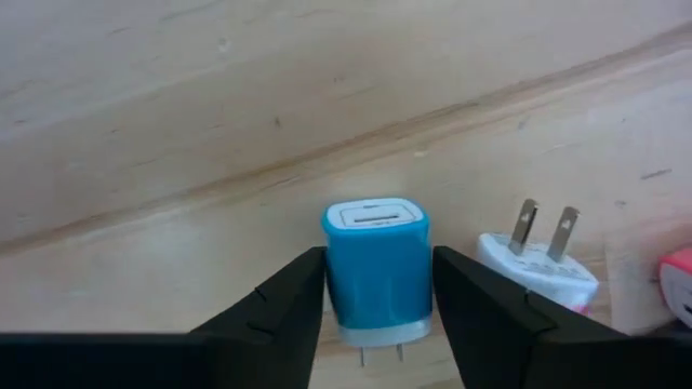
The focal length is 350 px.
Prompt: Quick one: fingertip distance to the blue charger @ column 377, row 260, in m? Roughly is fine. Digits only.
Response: 0.02

